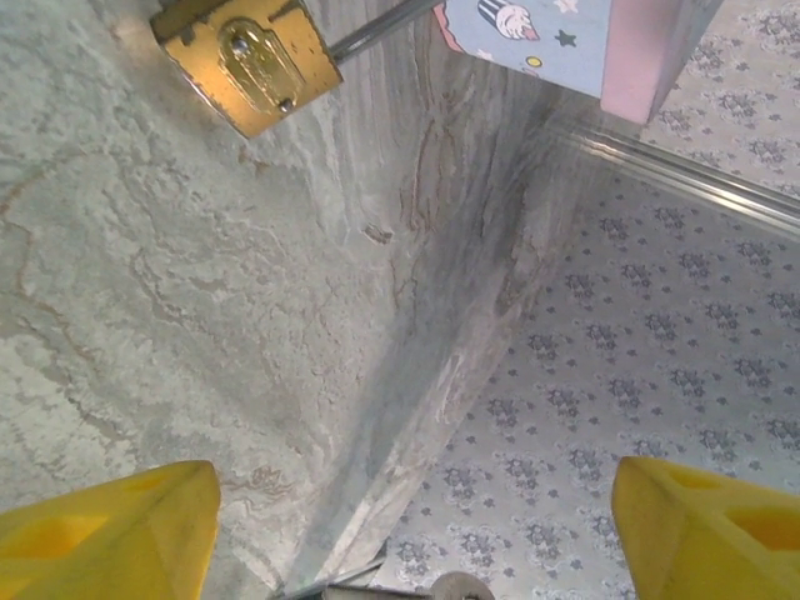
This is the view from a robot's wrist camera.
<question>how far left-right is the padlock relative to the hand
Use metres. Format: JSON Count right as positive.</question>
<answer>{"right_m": -0.029}</answer>
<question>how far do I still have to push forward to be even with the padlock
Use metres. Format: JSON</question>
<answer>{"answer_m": 0.032}</answer>
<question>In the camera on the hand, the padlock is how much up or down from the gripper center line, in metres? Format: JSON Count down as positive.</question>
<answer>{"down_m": -0.074}</answer>
